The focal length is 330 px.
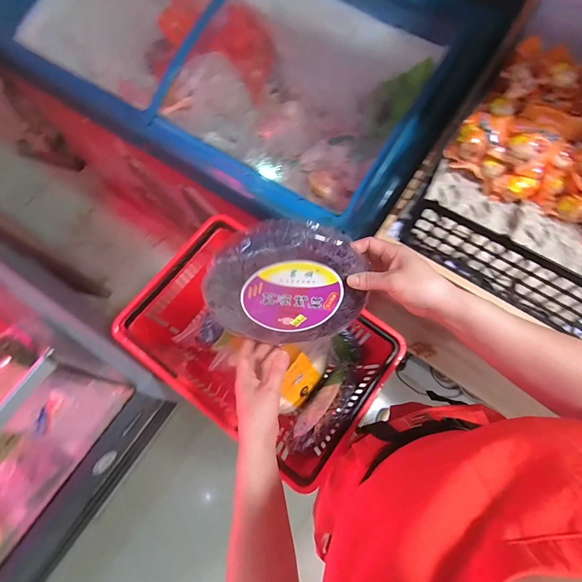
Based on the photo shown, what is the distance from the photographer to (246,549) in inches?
13.48

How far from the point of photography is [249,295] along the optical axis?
39.5 centimetres

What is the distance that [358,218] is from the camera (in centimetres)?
66.0

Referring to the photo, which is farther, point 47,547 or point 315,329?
point 47,547

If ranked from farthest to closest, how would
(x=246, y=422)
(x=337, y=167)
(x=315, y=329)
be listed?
1. (x=337, y=167)
2. (x=315, y=329)
3. (x=246, y=422)

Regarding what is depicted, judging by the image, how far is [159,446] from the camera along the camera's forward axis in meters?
1.243

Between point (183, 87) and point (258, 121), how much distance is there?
21.5cm

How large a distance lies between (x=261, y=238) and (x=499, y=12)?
0.714m

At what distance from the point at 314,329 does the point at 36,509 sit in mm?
597

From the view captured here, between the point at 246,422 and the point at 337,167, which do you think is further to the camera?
the point at 337,167

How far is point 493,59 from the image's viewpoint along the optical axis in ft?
2.070

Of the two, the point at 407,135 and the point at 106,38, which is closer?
the point at 407,135

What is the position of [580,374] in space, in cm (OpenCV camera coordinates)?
(27.9, 8.0, 31.7)

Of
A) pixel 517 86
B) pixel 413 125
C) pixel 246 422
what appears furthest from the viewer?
pixel 413 125

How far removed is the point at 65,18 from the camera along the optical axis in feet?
3.063

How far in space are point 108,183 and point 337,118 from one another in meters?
0.993

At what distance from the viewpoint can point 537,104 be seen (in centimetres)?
52.4

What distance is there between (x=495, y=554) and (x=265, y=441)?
246 millimetres

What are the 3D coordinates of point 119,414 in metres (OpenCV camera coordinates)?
(-0.337, 0.243, 0.645)

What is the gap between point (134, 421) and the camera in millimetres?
667

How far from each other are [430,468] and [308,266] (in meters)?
0.220

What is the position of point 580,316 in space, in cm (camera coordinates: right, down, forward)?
(41.6, 3.7, 47.2)

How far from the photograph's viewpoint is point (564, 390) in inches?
12.76
